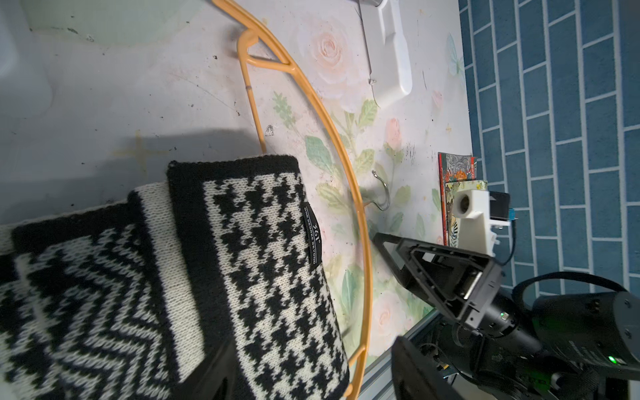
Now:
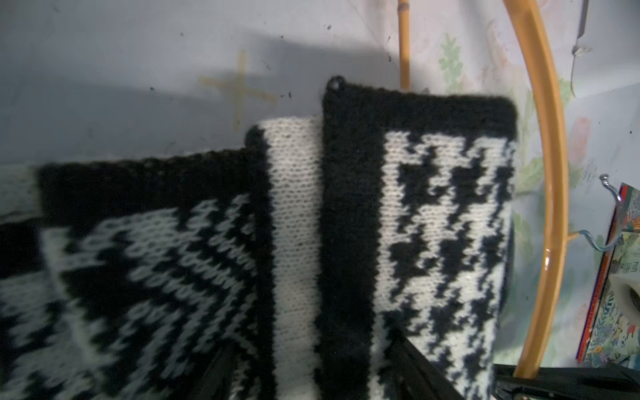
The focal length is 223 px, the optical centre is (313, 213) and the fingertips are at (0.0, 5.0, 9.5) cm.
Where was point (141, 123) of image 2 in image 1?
[79, 183]
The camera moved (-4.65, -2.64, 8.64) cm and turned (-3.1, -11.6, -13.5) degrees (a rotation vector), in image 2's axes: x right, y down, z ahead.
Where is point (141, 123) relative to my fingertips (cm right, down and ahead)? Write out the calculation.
Same point in image 1: (79, 183)
Lens distortion: small
Corrected for the turn = (79, 183) rotated by (3.1, 11.6, 13.5) degrees = (168, 135)
Disparity in x = 168 - 141 = 27 px
Pixels from centre = 168 - 313 = -145 px
Depth = (focal length * move right - pixels from centre * move ahead) / disparity = (223 * (-4.65) - (-145) * 8.64) / 27 = (-1036.95 - (-1252.8)) / 27 = 215.85 / 27 = 8.0 cm
Right of the camera = (x - centre x) * depth / focal length = (141 - 313) * 8.0 / 223 = -6.2 cm
Down from the camera = (y - centre y) * depth / focal length = (123 - 213) * 8.0 / 223 = -3.2 cm
From the fingertips = (right, down, depth) - fingertips = (-6.2, -3.2, 8.0) - (0.0, 5.0, 9.5) = (-6.2, -8.2, -1.5) cm
Between the fingers? no
